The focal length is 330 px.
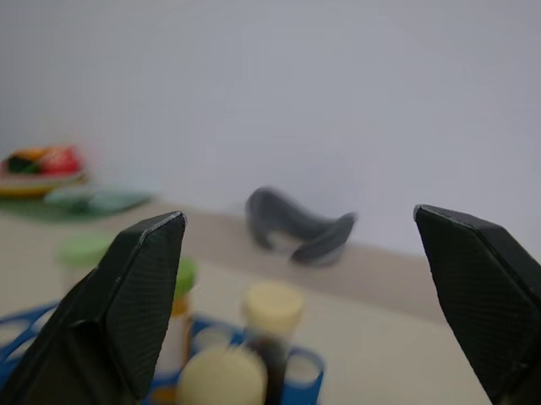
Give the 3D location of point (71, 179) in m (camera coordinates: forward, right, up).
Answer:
(0.683, -0.409, 0.044)

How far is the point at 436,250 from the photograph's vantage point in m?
0.087

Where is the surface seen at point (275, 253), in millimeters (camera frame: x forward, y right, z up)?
(505, 10, -80)

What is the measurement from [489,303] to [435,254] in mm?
22

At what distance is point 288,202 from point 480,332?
1.641 feet

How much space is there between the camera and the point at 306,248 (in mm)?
470

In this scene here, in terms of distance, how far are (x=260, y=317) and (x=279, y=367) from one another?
1.52 inches

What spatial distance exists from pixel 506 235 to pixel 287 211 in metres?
0.499

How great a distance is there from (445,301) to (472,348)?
13 mm

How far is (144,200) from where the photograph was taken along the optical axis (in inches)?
27.15

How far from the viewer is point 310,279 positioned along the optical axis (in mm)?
441

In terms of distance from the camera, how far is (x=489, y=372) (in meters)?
0.068

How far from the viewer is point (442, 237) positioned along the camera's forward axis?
0.084 metres

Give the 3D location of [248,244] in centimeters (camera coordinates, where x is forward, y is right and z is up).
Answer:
(52.9, -3.1, -6.9)

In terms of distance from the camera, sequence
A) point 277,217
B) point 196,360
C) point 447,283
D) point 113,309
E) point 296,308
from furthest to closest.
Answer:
point 277,217 → point 296,308 → point 196,360 → point 447,283 → point 113,309

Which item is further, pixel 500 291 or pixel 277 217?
pixel 277 217

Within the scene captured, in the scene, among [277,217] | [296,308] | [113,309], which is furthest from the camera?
[277,217]

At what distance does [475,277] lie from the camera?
7.0 centimetres

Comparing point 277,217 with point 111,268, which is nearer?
point 111,268

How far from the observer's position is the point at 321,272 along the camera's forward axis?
0.462 m

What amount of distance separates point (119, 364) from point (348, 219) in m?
0.421

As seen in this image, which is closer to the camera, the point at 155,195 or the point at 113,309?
the point at 113,309

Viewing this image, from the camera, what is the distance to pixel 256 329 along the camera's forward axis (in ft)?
0.591
